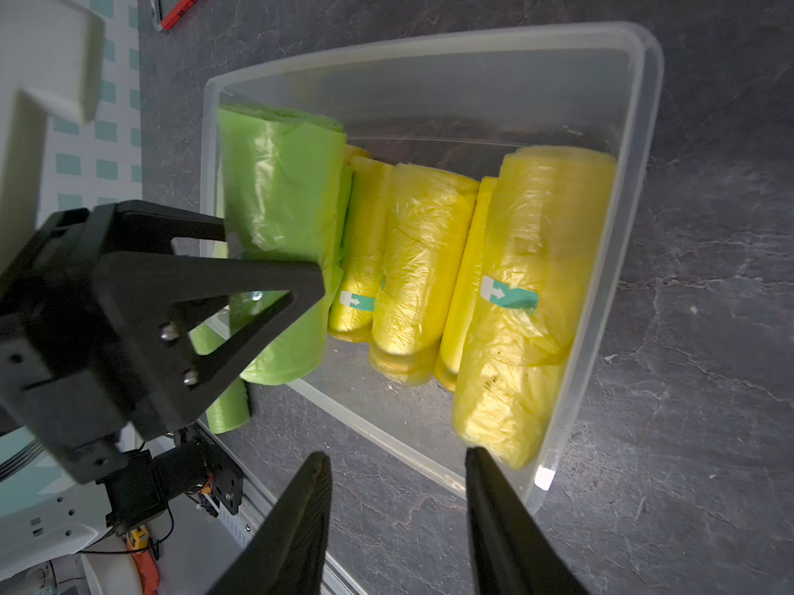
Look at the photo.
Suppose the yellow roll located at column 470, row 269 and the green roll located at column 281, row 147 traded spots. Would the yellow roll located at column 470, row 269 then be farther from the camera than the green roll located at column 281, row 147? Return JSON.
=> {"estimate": "no"}
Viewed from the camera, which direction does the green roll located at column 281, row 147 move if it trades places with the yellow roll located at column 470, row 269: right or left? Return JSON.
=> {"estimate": "right"}
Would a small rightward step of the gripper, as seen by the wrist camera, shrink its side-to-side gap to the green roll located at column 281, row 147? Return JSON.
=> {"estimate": "no"}
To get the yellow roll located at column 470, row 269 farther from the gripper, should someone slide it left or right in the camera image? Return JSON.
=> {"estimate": "right"}
